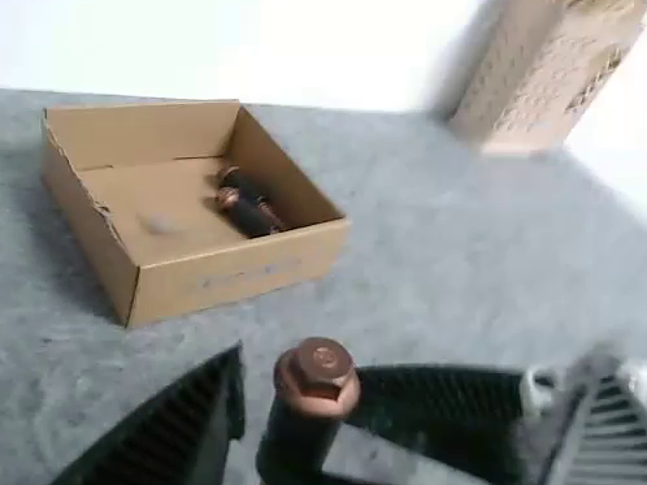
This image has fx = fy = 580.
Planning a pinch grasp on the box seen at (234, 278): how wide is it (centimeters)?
Roughly 16.3 centimeters
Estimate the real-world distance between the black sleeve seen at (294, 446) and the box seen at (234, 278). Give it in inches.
Roughly 9.2 inches
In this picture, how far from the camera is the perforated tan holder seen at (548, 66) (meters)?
Roughly 0.597 meters
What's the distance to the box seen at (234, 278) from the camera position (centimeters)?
Roughly 35.2 centimeters
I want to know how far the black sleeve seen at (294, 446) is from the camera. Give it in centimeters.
Roughly 12.4 centimeters
